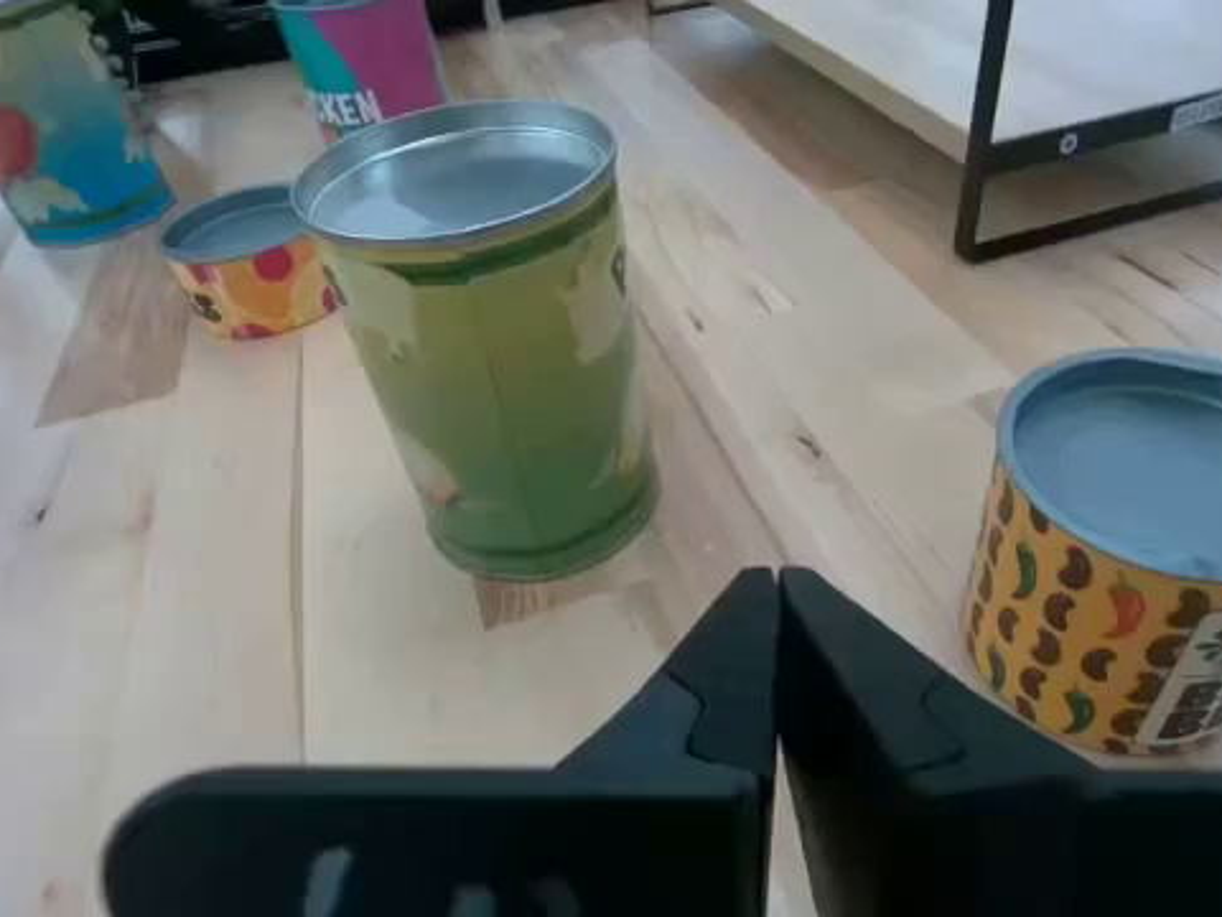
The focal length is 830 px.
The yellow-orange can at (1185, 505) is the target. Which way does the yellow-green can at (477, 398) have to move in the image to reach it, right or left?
right
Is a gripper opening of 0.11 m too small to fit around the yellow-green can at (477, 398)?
no
